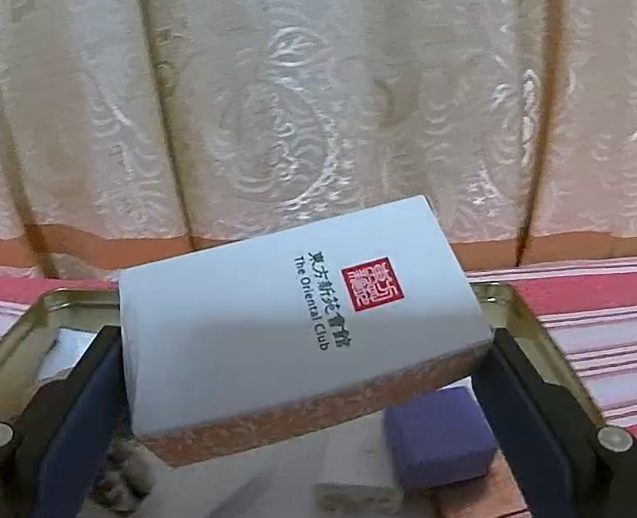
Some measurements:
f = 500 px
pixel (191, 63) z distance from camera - 33.9 cm
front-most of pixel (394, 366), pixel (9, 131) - pixel (394, 366)
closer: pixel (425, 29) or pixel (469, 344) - pixel (469, 344)
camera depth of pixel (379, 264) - 11.0 cm
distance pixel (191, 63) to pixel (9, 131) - 19.3 cm
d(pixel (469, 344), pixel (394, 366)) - 1.7 cm
